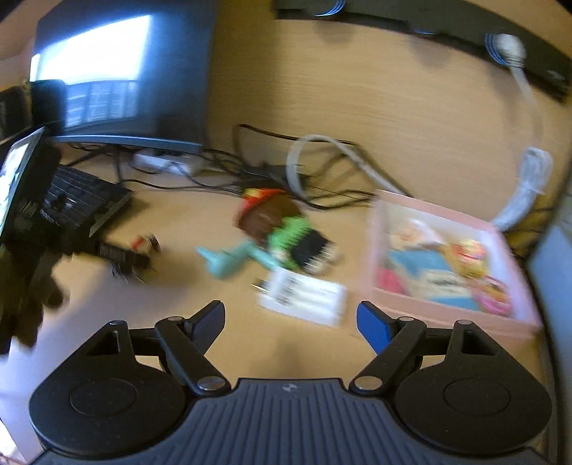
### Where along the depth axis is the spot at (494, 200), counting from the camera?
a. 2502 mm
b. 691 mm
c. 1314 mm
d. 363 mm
d. 363 mm

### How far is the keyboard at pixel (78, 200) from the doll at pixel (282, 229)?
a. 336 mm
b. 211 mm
a. 336 mm

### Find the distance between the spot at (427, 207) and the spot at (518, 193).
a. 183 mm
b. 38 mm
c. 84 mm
a. 183 mm

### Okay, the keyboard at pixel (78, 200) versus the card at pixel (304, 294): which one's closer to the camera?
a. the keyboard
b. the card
b. the card

